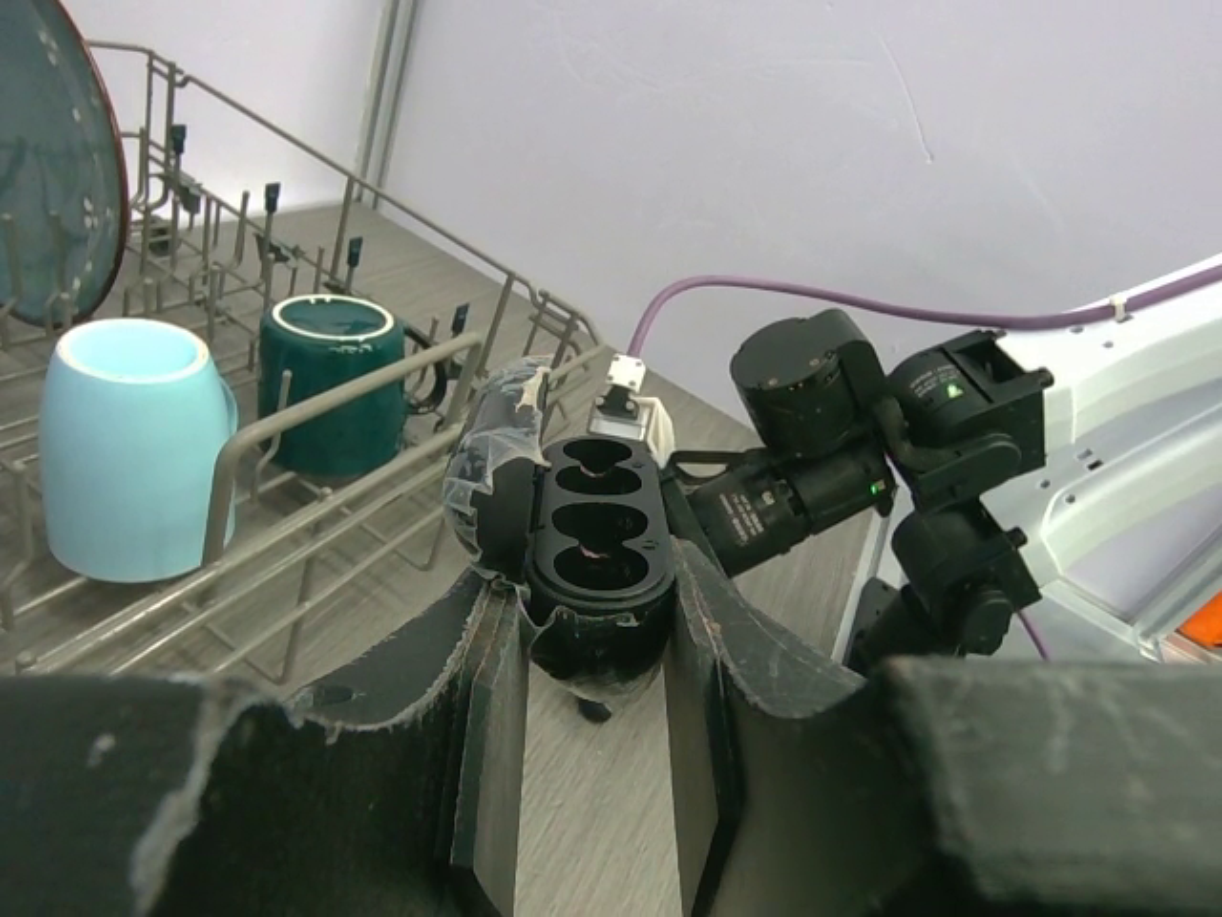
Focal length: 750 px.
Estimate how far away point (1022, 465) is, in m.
0.400
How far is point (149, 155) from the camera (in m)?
0.622
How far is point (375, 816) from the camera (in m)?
0.054
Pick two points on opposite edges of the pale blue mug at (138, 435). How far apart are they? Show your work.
Physical span ≈ 12.1 cm
Opposite edges: (138, 319), (138, 581)
Span in the image = 581 − 319 = 262 px
